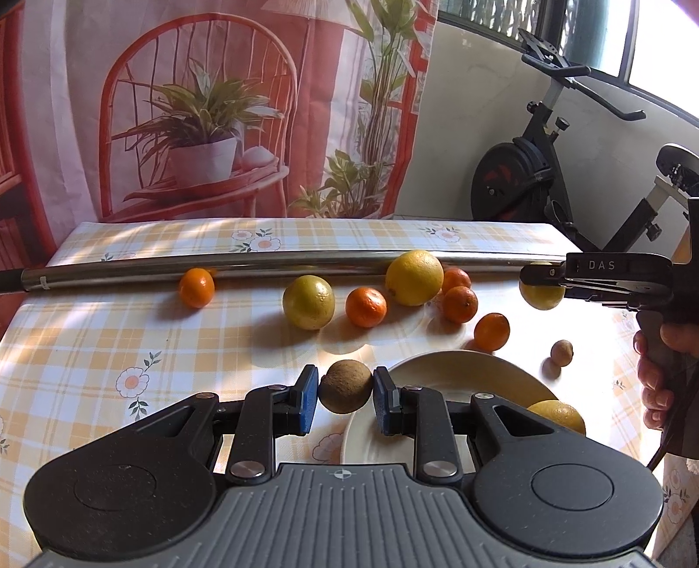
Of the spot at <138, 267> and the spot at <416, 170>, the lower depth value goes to the spot at <138, 267>.
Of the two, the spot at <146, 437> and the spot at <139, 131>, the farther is the spot at <139, 131>.
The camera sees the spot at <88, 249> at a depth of 348 mm.
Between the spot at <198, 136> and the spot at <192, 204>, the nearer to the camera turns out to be the spot at <198, 136>.
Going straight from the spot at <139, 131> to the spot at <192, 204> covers 193 mm.
